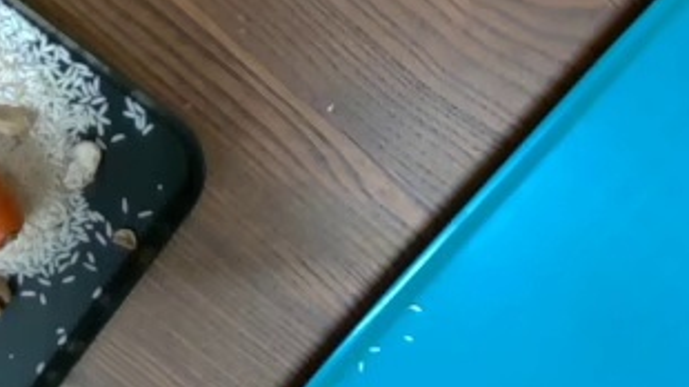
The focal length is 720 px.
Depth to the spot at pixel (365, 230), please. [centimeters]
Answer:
33
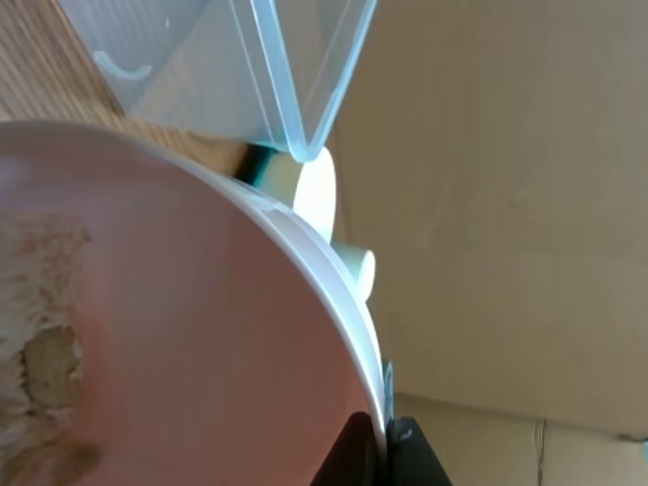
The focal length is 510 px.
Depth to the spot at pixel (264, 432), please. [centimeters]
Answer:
13
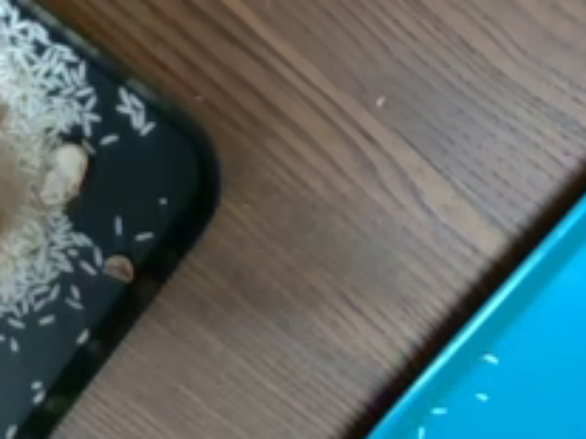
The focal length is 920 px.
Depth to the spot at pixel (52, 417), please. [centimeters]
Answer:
33
